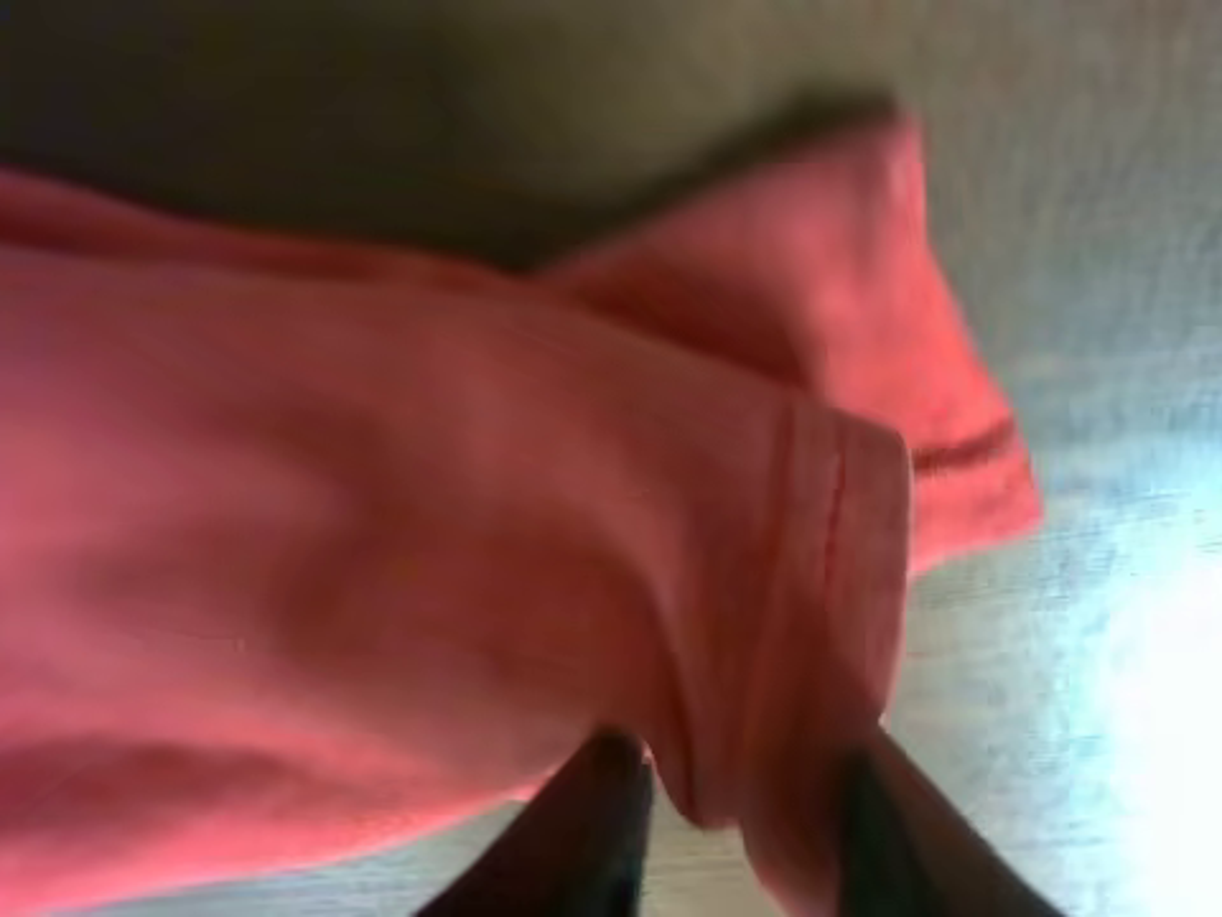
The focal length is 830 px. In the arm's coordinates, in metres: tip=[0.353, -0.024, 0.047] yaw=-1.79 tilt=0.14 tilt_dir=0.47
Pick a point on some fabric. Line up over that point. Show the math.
Fabric: pixel (395, 513)
Spot straight below the gripper: (748, 664)
Offset right in the picture ≈ -0.059 m
Offset up in the picture ≈ 0.012 m
Picture right, in the arm's axes = (cos(yaw), sin(yaw)) = (cos(-1.79), sin(-1.79)) = (-0.217, -0.976)
Picture up, in the arm's axes = (-sin(yaw), cos(yaw)) = (0.976, -0.217)
Move = offset right × picture right + offset up × picture up = -0.059 × (-0.217, -0.976) + 0.012 × (0.976, -0.217) = (0.025, 0.055) m
Goal = tip + move = (0.353, -0.024) + (0.025, 0.055) = (0.378, 0.031) m
Distance to move = √(0.025² + 0.055²) = 0.060 m
Lined up before moving (within 0.02 m)? 0.060 ≥ 0.02, so no
